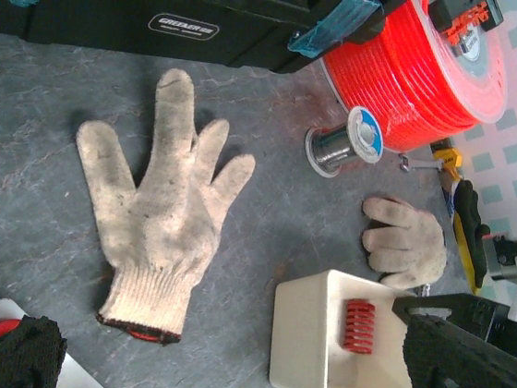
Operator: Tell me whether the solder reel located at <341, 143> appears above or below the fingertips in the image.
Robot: Above.
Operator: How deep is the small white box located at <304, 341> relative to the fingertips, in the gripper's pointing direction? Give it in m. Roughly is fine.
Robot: 0.17 m.
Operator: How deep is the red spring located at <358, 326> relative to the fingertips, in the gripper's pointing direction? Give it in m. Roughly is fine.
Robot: 0.24 m.
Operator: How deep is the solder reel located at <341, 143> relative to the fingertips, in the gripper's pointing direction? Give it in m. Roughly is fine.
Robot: 0.34 m.
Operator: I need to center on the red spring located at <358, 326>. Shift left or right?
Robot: Right.
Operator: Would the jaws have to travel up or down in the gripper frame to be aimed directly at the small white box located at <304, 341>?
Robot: Down.
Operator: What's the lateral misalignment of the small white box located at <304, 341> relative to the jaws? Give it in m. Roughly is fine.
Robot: Right: 0.05 m.
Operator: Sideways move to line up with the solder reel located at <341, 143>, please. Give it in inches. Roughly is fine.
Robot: Right: 4 in.
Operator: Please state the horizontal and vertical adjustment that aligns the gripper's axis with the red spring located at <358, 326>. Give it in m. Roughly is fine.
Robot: Right: 0.12 m and down: 0.19 m.
